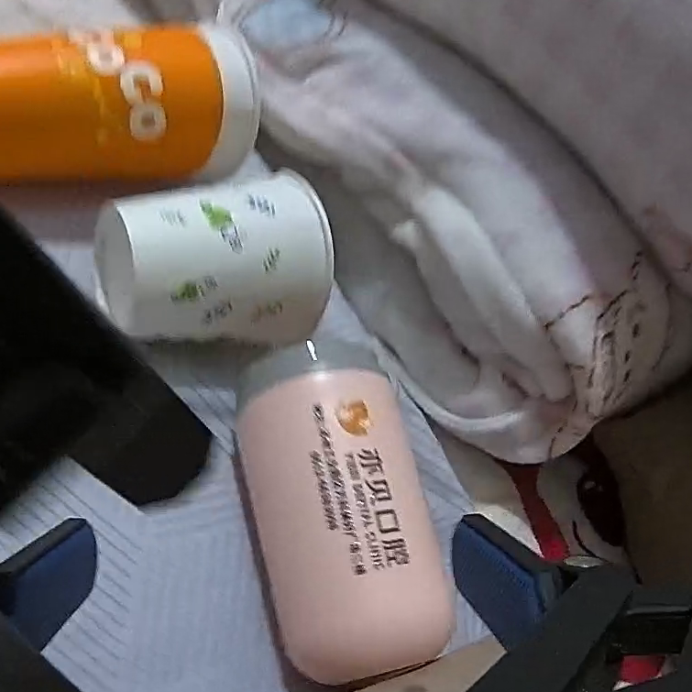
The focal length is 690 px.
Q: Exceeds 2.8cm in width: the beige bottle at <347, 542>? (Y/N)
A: Y
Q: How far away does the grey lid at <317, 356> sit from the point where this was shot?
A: 24.1cm
